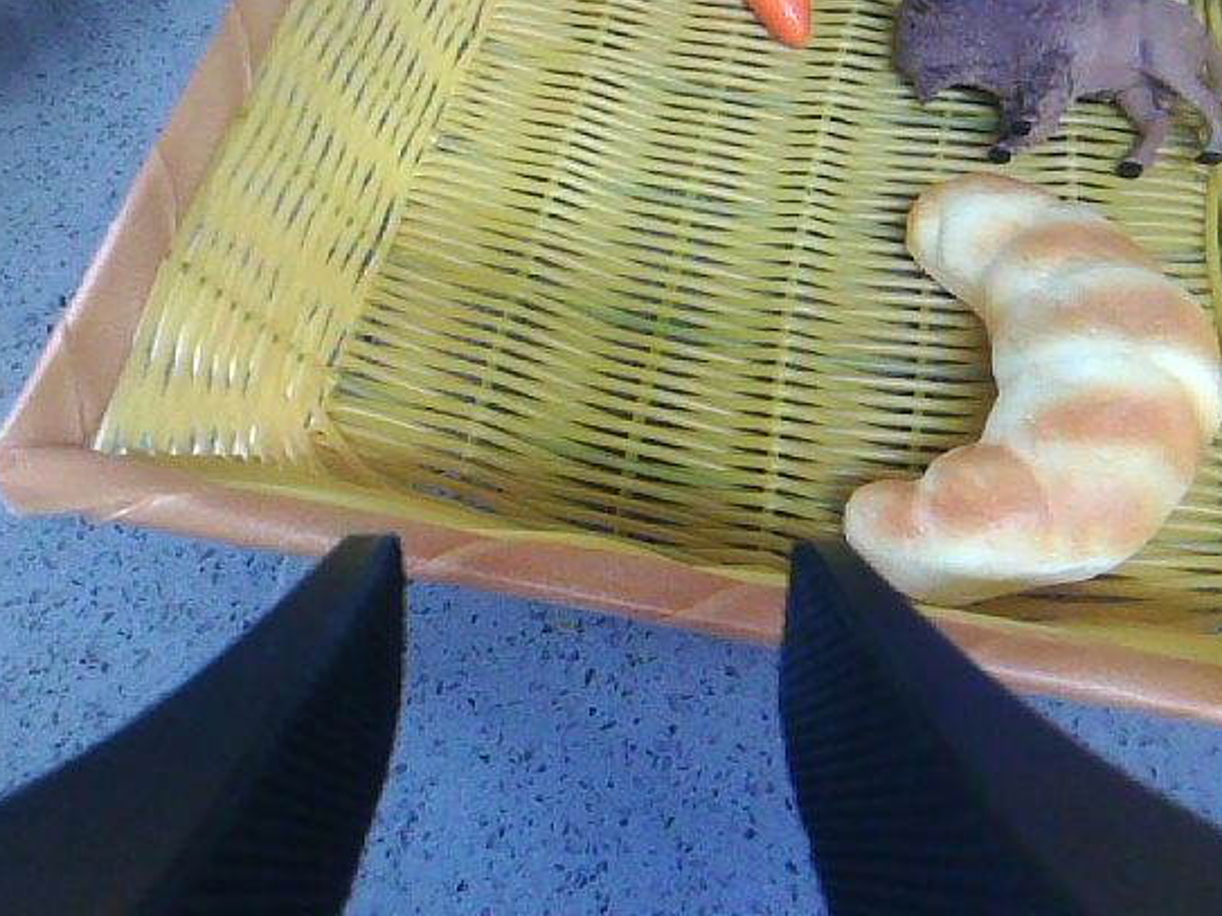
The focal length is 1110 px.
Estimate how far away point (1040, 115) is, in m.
0.304
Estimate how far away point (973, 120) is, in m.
0.322
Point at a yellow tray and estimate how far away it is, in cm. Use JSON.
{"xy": [505, 262], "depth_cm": 29.9}
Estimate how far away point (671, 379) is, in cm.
28.3
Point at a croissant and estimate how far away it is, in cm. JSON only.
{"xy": [1106, 419], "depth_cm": 23.9}
